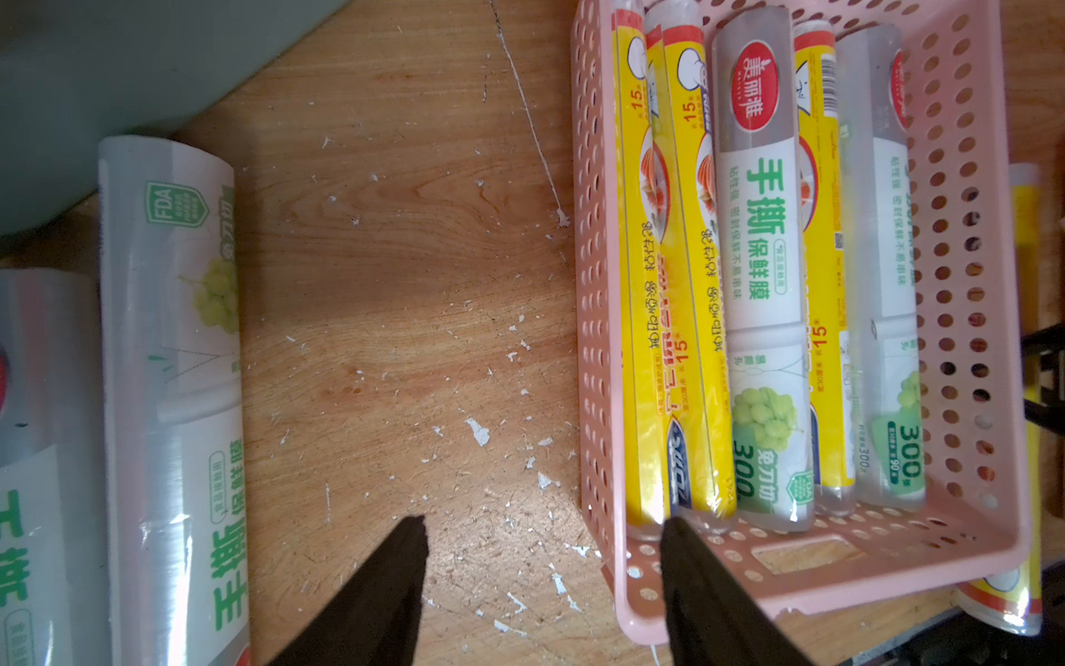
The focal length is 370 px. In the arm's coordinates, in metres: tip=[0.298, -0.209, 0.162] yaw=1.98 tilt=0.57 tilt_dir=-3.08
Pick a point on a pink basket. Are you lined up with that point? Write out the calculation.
Pink basket: at (957, 289)
Spot straight below the gripper: (487, 422)
Gap right in the picture ≈ 0.296 m
Gap up in the picture ≈ 0.080 m
Picture right, in the arm's axes = (cos(yaw), sin(yaw)) = (cos(1.98), sin(1.98)) = (-0.398, 0.917)
Picture up, in the arm's axes = (-sin(yaw), cos(yaw)) = (-0.917, -0.398)
Move = gap right · picture right + gap up · picture up = 0.296 · (-0.398, 0.917) + 0.080 · (-0.917, -0.398) = (-0.191, 0.240) m
New position = tip + move = (0.298, -0.209) + (-0.191, 0.240) = (0.107, 0.031) m
Length of the move = √((-0.191)² + 0.240²) = 0.307 m
Lined up (within 0.02 m)? 0.307 ≥ 0.02, so no
